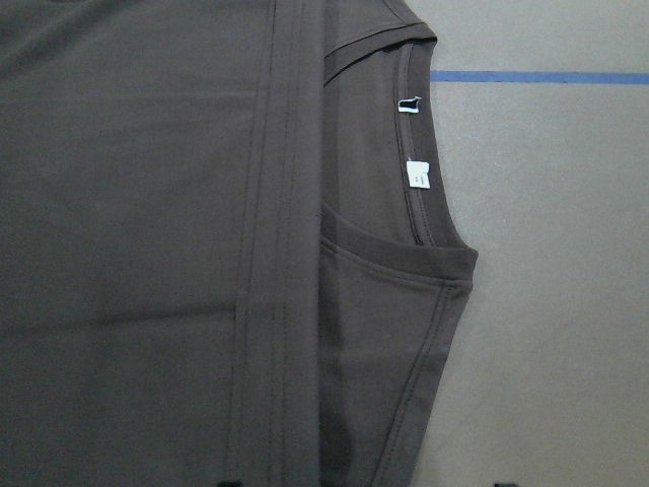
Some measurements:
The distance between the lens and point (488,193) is 27.8 cm.
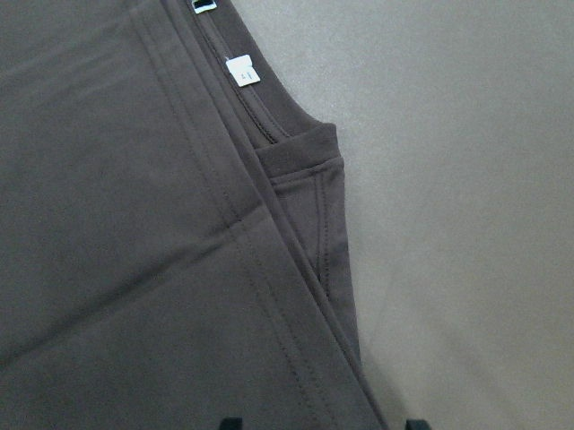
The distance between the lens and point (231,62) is 22.3 cm.
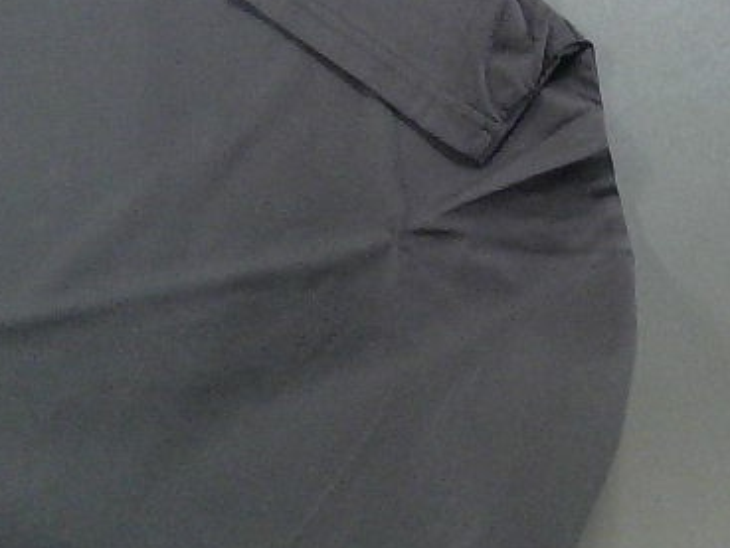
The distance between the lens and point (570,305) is 41.5 cm.
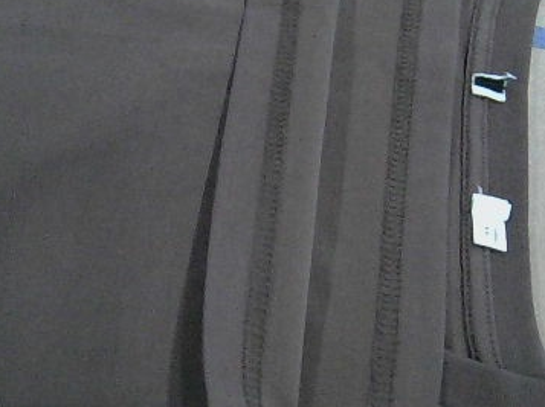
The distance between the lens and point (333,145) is 24.2 cm.
